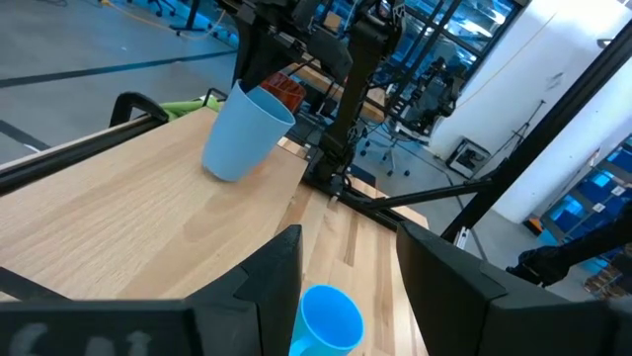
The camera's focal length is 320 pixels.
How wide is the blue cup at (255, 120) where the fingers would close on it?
The estimated width of the blue cup at (255, 120) is 6.9 centimetres.
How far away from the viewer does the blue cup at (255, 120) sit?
By my estimate, the blue cup at (255, 120) is 34.0 centimetres from the camera.
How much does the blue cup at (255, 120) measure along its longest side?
The maximum extent of the blue cup at (255, 120) is roughly 11.7 centimetres.
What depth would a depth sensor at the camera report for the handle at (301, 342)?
The camera sees the handle at (301, 342) at a depth of 35.1 centimetres.
